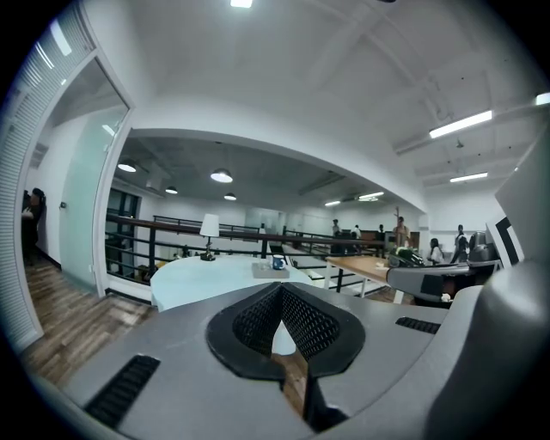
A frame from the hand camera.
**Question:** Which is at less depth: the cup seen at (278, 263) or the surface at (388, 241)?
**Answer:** Going with the cup seen at (278, 263).

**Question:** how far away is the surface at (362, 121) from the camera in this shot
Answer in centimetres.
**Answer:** I'd say 212 cm.

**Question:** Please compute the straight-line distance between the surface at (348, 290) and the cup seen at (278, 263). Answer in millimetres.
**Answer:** I get 1813 mm.

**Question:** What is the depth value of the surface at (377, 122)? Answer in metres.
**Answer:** 2.08 m, roughly.

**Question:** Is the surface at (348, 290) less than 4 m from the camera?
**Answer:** Yes.

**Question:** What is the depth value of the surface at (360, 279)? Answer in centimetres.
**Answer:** Its depth is about 233 cm.

